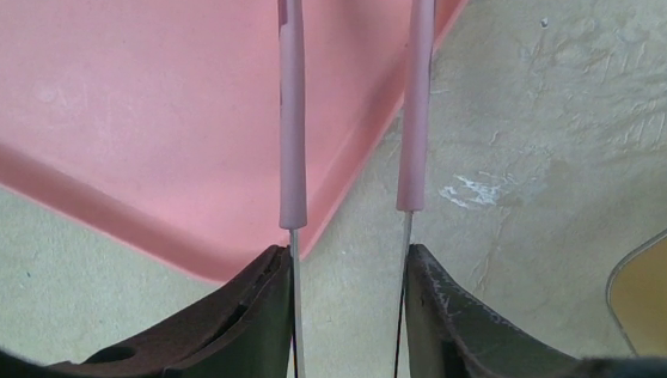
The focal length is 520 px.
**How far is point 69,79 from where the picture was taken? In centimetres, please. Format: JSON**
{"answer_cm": 18.7}

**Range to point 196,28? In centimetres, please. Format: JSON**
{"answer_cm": 18.2}

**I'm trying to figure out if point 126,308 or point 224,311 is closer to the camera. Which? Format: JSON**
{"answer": "point 224,311"}

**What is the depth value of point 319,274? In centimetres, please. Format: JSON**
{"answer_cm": 21.7}

